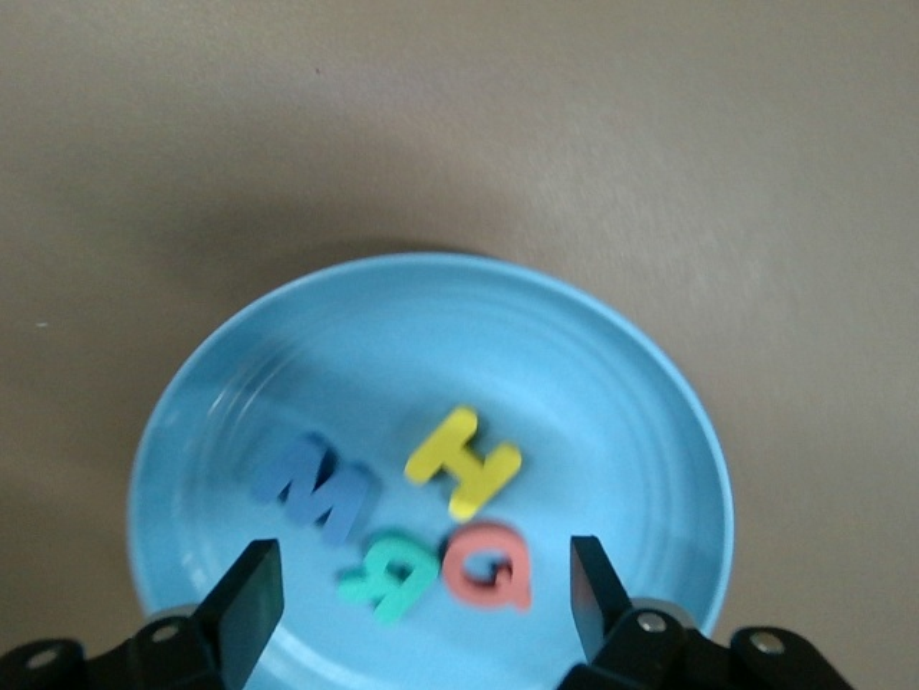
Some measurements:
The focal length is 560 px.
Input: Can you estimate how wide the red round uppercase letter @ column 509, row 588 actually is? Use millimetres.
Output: roughly 32 millimetres
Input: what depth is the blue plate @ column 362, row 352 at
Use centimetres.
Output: roughly 18.4 centimetres
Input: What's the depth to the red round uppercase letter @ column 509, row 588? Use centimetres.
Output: roughly 19.9 centimetres
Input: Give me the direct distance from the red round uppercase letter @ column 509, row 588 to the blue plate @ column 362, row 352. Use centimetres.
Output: roughly 9.9 centimetres
